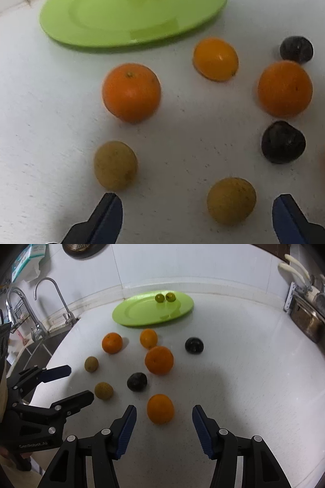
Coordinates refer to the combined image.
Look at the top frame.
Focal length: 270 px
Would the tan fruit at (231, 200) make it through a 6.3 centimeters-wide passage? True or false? True
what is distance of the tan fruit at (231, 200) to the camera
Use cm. ~13.2 centimeters
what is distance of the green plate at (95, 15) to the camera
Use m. ~0.267 meters
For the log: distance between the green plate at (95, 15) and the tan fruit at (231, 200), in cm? ~24.7 centimeters
